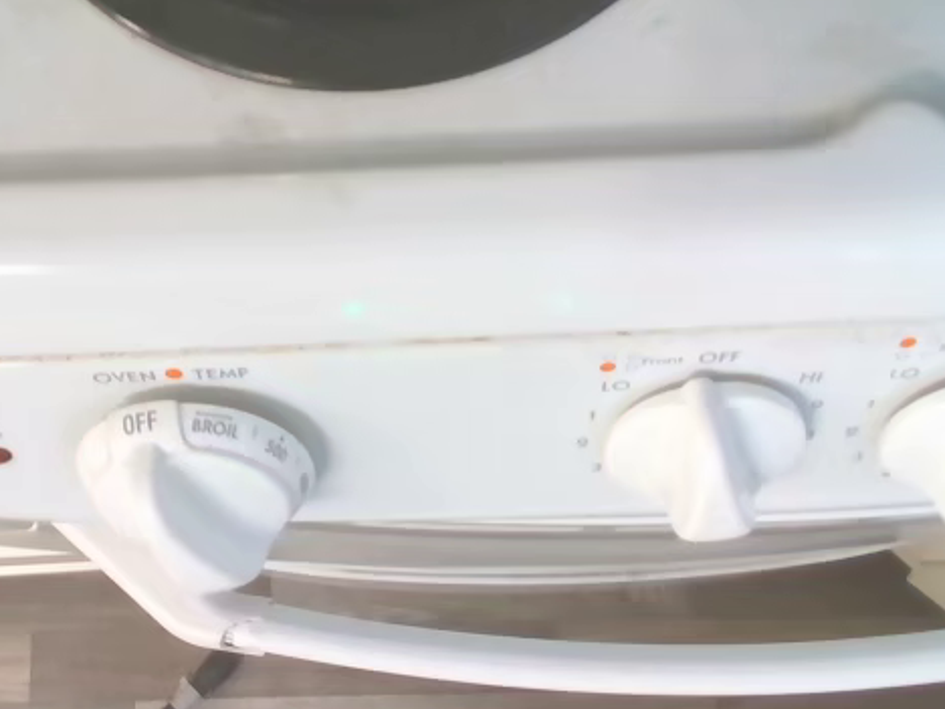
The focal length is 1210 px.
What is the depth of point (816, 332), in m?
0.282
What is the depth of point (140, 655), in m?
1.171
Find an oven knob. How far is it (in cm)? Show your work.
Position in the image: (194, 477)
Edge pixels: (137, 544), (249, 414)
Apparent span = √((249 − 137)² + (544 − 414)²) = 172 px
True span ≈ 4.6 cm
Depth = focal length × true span / apparent span = 1210 × 4.6 / 172 = 32.4 cm
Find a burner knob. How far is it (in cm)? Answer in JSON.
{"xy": [707, 451], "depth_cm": 28.6}
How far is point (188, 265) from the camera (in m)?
0.264
